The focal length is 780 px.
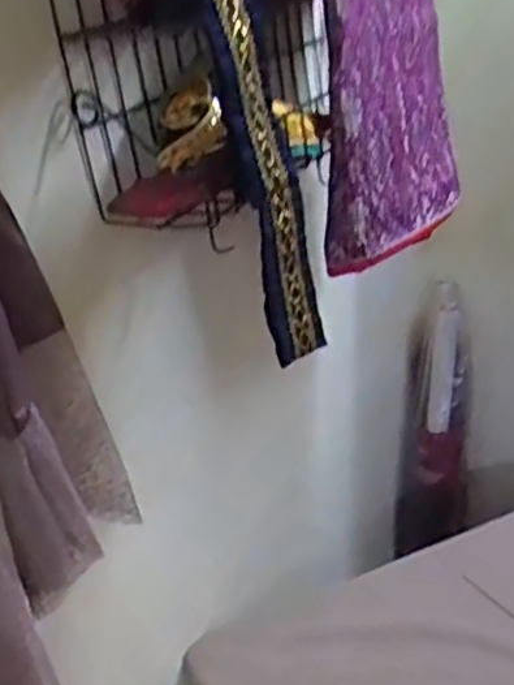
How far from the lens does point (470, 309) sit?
1197 millimetres

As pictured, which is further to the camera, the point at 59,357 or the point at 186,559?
the point at 186,559

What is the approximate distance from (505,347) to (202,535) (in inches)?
24.36

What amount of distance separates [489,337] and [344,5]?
0.686 metres

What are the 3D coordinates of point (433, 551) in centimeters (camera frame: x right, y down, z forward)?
(18.3, 21.6, 81.0)

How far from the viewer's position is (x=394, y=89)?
0.729m

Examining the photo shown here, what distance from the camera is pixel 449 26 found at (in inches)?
57.65

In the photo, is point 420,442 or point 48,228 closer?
point 48,228

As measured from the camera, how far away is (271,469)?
2.859 ft

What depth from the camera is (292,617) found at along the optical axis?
781 mm

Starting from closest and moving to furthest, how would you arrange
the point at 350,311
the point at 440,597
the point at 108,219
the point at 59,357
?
the point at 59,357, the point at 108,219, the point at 440,597, the point at 350,311

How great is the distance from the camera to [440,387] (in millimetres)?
1110

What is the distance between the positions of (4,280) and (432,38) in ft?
1.659

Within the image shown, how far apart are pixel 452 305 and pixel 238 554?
478mm

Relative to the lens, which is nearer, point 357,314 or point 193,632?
point 193,632

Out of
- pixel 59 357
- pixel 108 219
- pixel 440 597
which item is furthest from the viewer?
pixel 440 597

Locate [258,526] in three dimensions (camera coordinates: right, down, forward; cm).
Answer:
(0.1, 19.4, 82.4)

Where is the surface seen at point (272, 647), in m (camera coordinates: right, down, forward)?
(0.015, 0.297, 0.761)

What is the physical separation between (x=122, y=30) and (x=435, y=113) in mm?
339

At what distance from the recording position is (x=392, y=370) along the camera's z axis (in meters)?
1.092

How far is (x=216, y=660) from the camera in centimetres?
76.3

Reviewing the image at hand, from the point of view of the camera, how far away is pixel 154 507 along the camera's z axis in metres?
0.797

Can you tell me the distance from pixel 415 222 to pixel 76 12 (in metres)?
0.374
